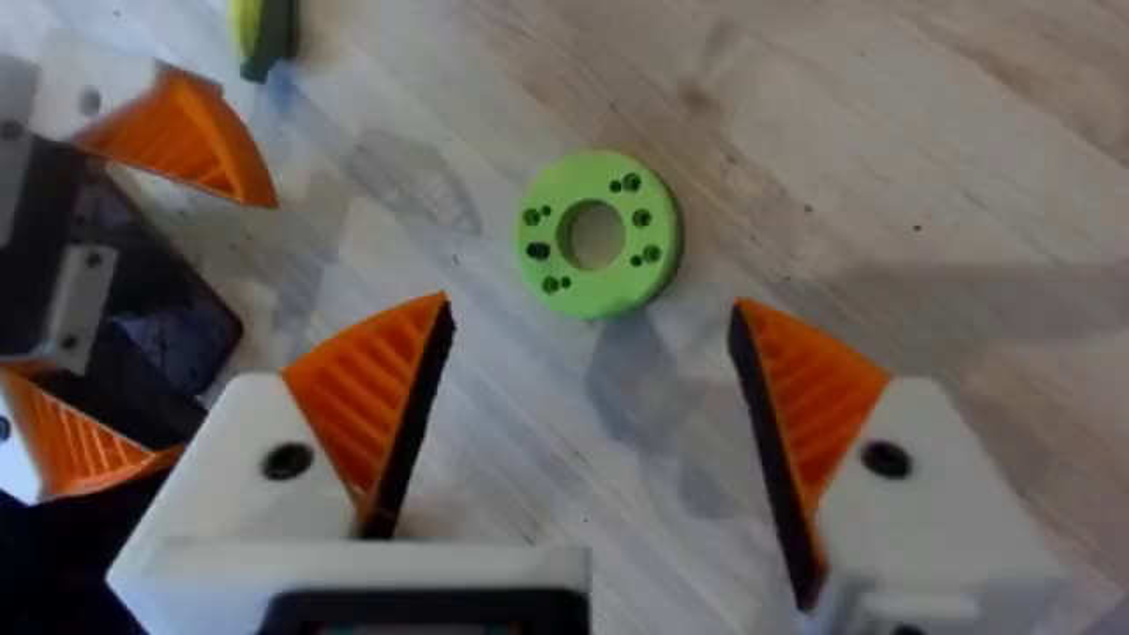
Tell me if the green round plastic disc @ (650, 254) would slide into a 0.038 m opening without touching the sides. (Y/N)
N

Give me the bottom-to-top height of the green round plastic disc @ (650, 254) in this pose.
0.021 m

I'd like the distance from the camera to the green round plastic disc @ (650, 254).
0.336 m

